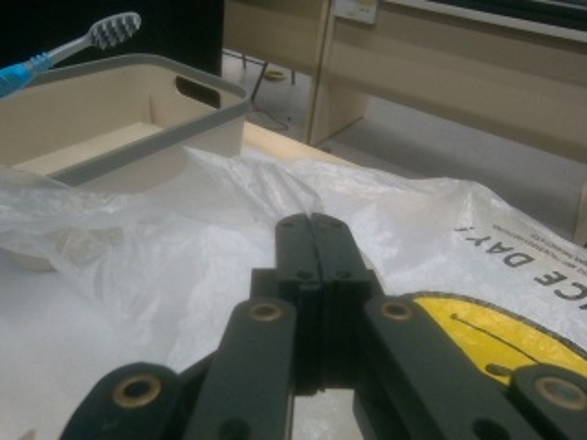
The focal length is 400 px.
When the spot at [312, 292] and the spot at [461, 173] are compared by camera distance, the farther is the spot at [461, 173].
When the spot at [549, 387] and the spot at [143, 167] are compared by camera distance, the farther is the spot at [143, 167].
When the spot at [61, 332] and the spot at [444, 142] are compared by camera distance, the farther is the spot at [444, 142].
The camera sees the spot at [147, 74] at a depth of 49 cm.
